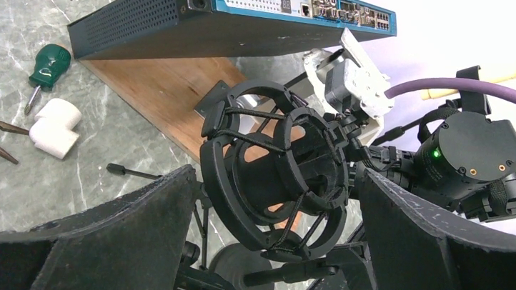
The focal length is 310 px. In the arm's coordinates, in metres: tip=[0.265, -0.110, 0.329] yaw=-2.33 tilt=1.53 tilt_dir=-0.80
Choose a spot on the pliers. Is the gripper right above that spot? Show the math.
Pliers: at (18, 131)
Where the gripper would land: (110, 275)
Error right in the image ≈ -0.145 m
Error up in the image ≈ 0.133 m
Image right, in the arm's axes = (cos(yaw), sin(yaw)) = (cos(-2.33), sin(-2.33)) = (-0.688, -0.725)
Image up, in the arm's axes = (-sin(yaw), cos(yaw)) = (0.725, -0.688)
Move = error right * image right + error up * image up = -0.145 * (-0.688, -0.725) + 0.133 * (0.725, -0.688) = (0.196, 0.014) m
Target = tip + move = (0.265, -0.110) + (0.196, 0.014) = (0.461, -0.096) m
Distance to move = sqrt(0.196^2 + 0.014^2) = 0.196 m
Lined up (within 0.02 m)? 0.196 >= 0.02, so no
